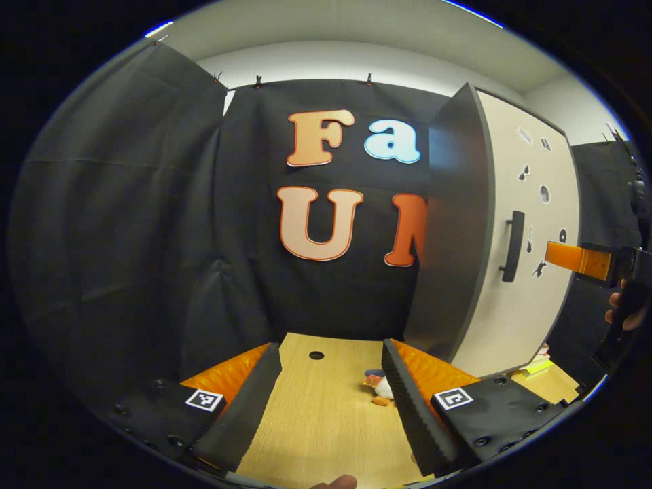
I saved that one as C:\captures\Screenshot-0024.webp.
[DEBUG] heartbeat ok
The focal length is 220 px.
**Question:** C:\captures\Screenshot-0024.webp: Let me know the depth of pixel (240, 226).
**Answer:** 33.8 inches.

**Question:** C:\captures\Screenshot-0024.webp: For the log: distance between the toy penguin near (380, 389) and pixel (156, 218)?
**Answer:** 35.5 inches.

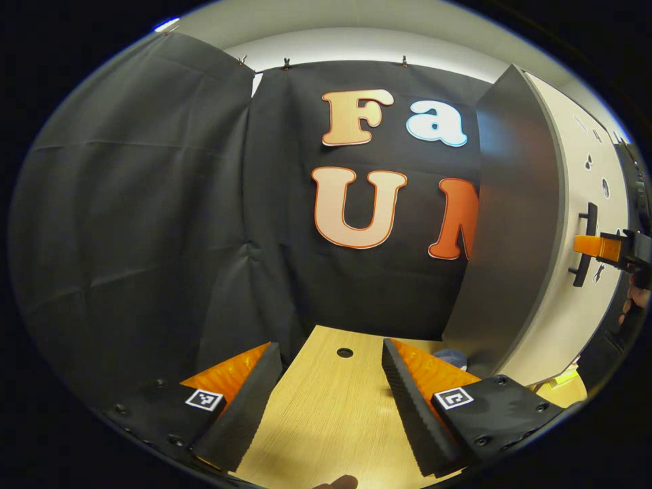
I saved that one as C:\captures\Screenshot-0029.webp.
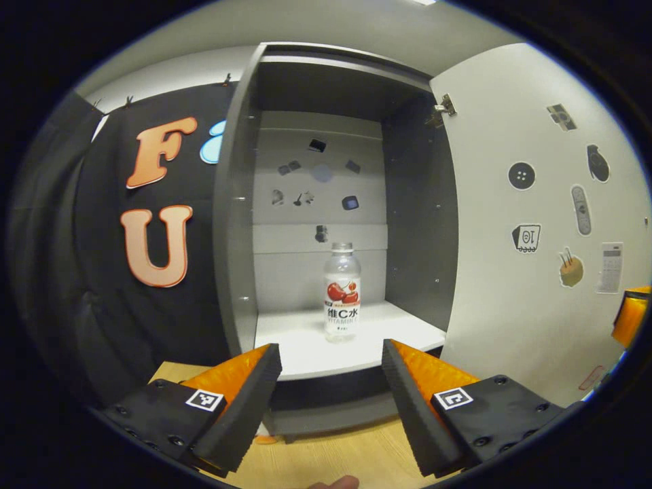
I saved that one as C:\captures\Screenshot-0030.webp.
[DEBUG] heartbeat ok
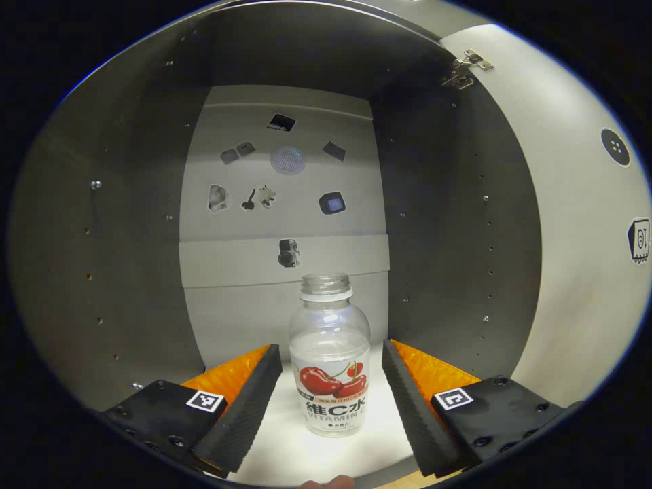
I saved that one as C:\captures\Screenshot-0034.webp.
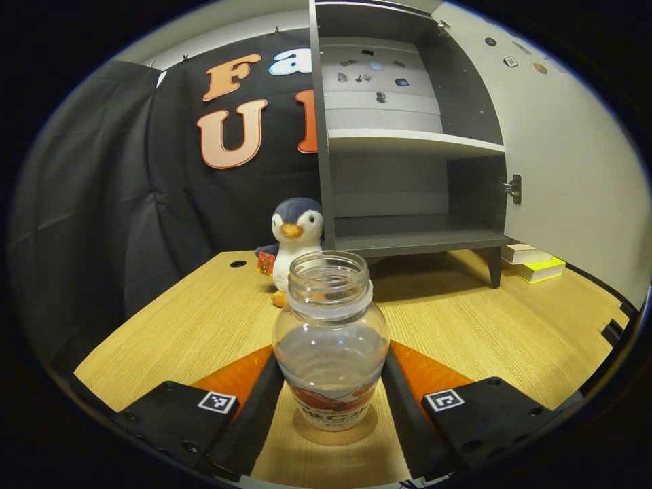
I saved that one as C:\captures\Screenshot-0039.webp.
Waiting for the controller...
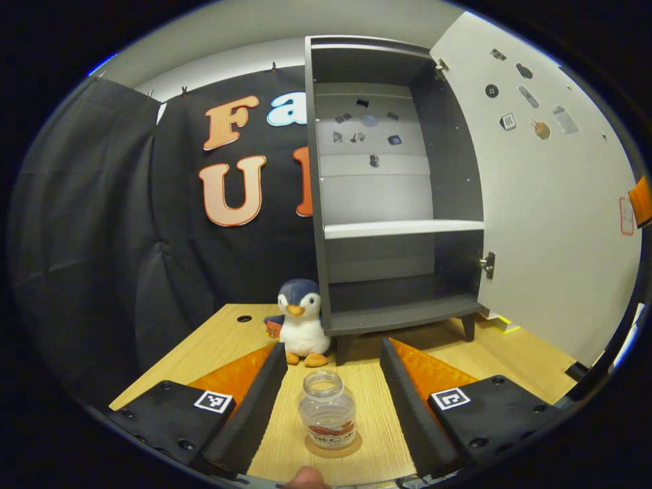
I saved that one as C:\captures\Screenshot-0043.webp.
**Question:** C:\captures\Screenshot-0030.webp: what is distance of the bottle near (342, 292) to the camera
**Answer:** 13.6 inches.

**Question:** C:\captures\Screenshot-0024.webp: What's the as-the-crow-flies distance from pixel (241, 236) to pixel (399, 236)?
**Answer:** 25.1 inches.

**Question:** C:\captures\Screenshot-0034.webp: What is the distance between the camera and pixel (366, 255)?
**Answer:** 14.5 inches.

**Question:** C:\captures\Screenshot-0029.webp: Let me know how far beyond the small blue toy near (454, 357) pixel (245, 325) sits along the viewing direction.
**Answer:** 18.4 inches.

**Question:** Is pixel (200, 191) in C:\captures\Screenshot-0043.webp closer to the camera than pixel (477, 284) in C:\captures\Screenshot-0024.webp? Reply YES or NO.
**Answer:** NO.

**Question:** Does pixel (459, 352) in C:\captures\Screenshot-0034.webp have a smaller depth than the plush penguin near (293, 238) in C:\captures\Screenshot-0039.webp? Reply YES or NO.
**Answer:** YES.

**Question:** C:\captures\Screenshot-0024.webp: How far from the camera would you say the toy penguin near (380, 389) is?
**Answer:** 18.4 inches.

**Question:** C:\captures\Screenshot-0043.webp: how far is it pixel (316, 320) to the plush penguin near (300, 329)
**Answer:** 1.8 inches.

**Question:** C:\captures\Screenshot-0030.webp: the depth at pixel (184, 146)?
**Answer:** 24.4 inches.

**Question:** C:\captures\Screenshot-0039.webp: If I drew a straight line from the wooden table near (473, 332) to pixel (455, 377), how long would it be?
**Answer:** 10.7 inches.

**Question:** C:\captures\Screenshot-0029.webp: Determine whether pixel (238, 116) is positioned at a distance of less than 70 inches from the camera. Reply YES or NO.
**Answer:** YES.

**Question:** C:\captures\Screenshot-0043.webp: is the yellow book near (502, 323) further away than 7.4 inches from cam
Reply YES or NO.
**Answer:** YES.

